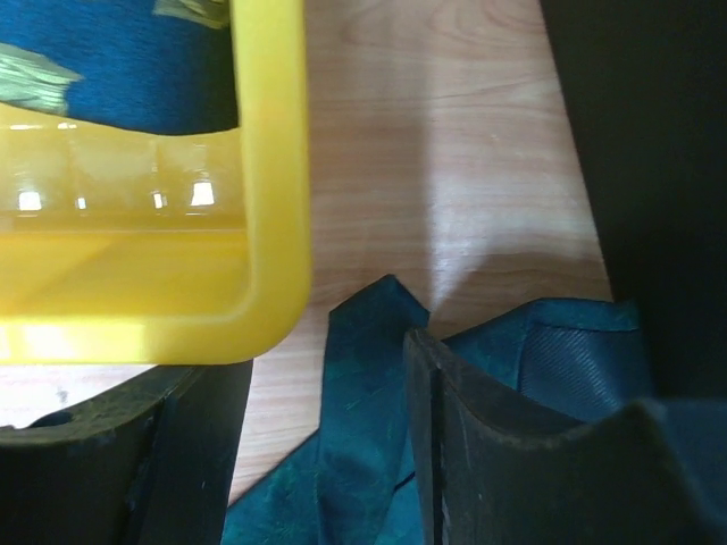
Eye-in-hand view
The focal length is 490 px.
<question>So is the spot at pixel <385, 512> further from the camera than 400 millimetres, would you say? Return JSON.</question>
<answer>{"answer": false}</answer>
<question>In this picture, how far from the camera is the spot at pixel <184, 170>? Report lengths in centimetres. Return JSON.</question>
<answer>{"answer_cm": 15}</answer>
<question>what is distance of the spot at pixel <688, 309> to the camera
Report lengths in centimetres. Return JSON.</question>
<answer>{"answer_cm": 12}</answer>
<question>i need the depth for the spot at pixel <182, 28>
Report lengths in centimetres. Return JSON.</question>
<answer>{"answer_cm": 12}</answer>
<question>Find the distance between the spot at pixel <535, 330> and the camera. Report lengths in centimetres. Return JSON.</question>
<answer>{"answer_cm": 15}</answer>
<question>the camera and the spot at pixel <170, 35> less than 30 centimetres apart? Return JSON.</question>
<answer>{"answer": true}</answer>
